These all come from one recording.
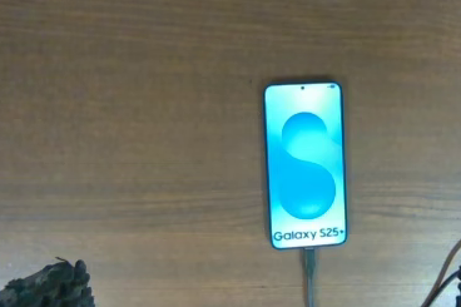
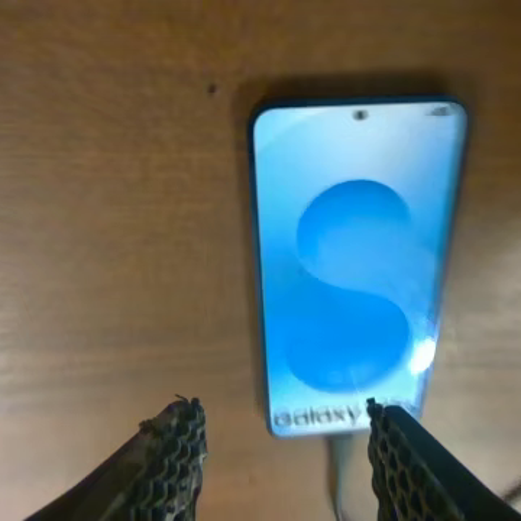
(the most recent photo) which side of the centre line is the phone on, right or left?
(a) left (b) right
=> b
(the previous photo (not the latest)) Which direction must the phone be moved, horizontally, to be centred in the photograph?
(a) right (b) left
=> b
